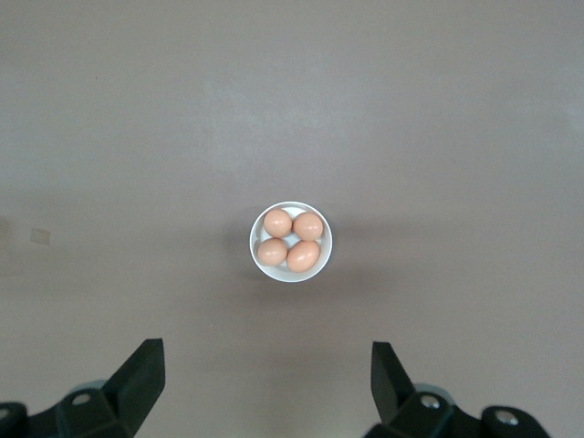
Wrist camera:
Would a sleeve tailored to the brown egg near (x=303, y=255) be too loose on the white bowl near (x=278, y=273)? -> no
Which of the brown egg near (x=303, y=255) or the white bowl near (x=278, y=273) would a compact lightbox more easily hold for photographing? -> the brown egg
